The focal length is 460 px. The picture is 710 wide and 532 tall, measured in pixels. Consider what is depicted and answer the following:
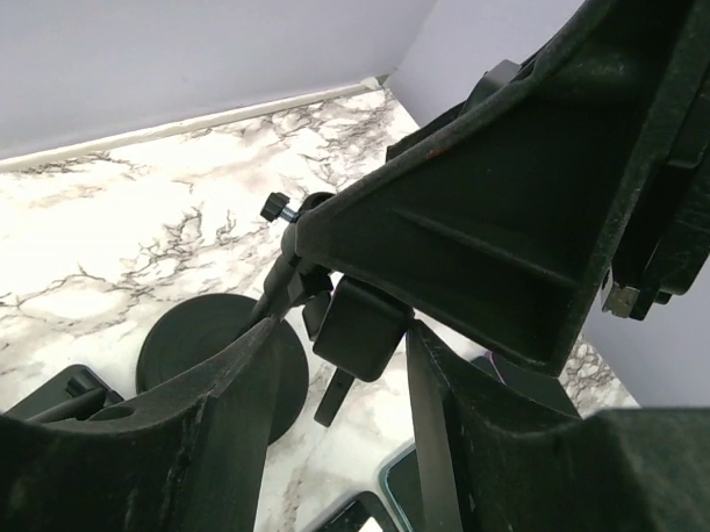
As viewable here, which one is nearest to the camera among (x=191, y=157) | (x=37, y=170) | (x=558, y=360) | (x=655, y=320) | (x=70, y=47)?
(x=558, y=360)

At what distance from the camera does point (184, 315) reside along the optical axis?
30.7 cm

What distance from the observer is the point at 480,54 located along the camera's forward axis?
0.513m

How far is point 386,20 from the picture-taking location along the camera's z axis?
0.487m

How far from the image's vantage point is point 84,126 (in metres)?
0.347

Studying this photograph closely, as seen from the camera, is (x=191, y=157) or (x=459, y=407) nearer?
(x=459, y=407)

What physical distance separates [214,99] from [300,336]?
23.3 cm

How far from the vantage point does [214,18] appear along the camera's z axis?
1.112ft

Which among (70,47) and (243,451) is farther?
(70,47)

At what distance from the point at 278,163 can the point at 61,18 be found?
0.639 feet

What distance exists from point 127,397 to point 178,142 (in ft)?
0.707

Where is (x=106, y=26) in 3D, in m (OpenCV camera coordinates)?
(-0.158, -0.152, 0.291)

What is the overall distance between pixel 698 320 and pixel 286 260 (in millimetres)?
478

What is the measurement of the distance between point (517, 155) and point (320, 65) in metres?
0.434

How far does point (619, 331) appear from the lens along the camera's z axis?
517 mm

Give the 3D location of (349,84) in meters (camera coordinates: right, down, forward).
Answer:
(-0.007, -0.217, 0.546)

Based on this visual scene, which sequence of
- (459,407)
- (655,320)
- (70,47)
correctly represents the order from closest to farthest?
(459,407)
(70,47)
(655,320)

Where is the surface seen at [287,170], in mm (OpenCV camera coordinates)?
(-63, -90, 428)

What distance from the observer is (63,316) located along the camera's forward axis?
284 millimetres

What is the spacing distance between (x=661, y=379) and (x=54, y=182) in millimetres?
627

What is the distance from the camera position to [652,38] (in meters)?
0.073

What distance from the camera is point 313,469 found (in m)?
0.308

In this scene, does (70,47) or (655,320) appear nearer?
(70,47)
